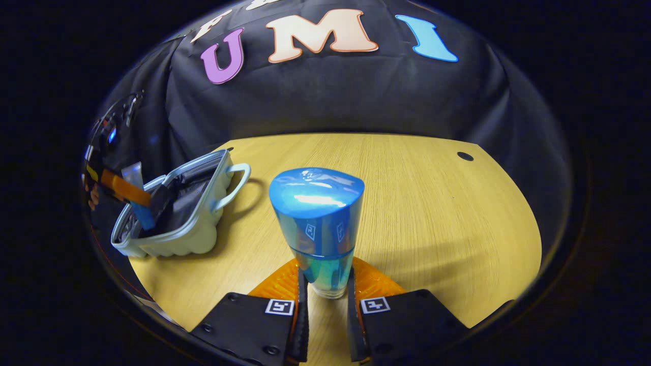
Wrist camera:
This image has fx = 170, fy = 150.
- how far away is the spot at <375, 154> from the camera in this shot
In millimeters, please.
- ~421 mm
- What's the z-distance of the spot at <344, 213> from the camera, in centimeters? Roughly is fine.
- ~6 cm
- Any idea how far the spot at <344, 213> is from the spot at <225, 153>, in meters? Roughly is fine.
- ~0.41 m
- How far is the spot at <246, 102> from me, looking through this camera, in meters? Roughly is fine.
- ~0.54 m
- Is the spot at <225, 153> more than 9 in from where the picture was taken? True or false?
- true
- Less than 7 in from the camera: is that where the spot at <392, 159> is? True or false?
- false
